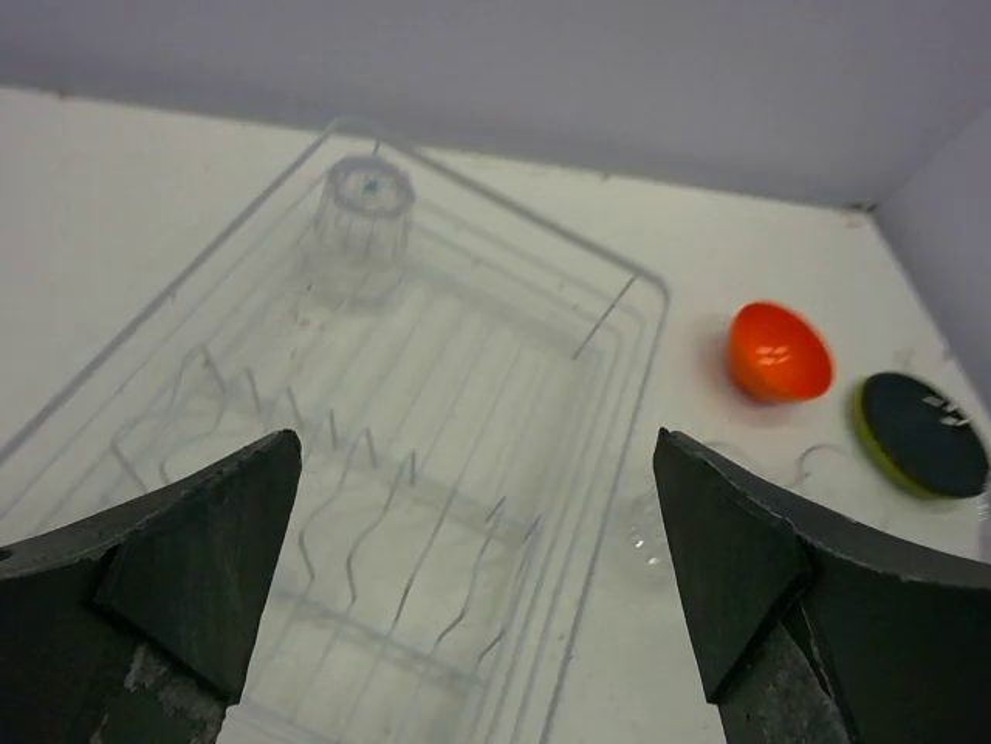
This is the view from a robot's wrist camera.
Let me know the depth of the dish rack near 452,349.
About 53.8 centimetres.
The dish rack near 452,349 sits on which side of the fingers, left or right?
Left.
